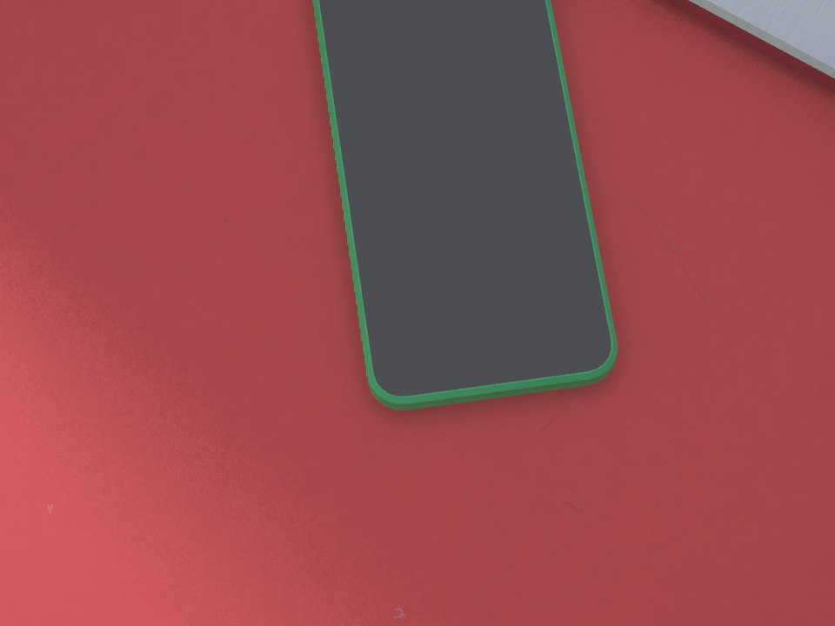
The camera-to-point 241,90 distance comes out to 0.736 meters.
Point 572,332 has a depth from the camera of 0.691 meters.
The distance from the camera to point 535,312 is 0.694 meters.
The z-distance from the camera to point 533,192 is 0.711 meters.
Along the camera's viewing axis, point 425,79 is 0.727 meters out.
